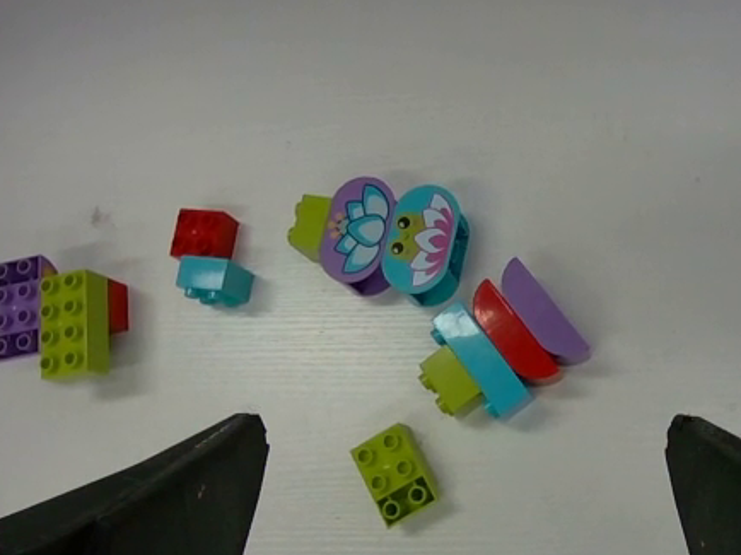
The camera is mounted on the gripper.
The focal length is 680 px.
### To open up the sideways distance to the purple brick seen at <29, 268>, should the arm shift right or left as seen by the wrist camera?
Right

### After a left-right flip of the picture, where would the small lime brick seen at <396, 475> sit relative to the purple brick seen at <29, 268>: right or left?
Left

